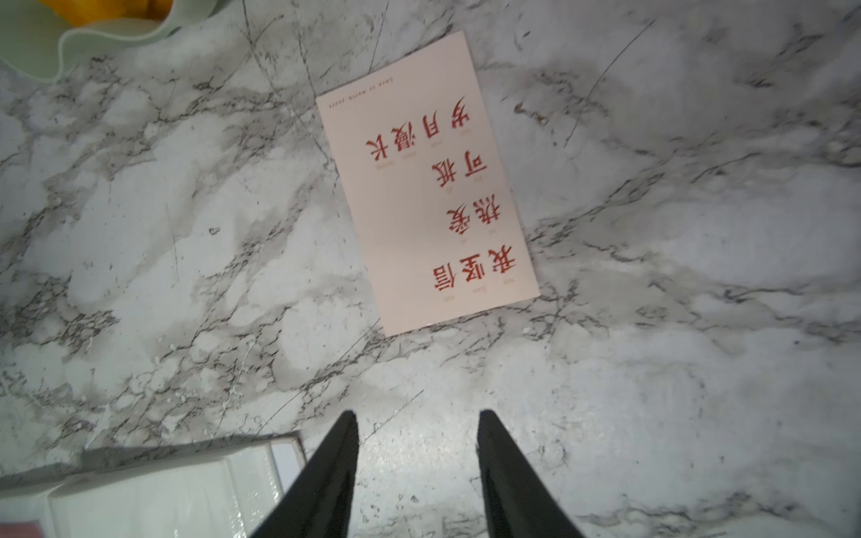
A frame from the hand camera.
| the cream card long side | 5.8 inches |
| the cream card z-depth | 7.1 inches |
| the cream card measured width | 3.7 inches |
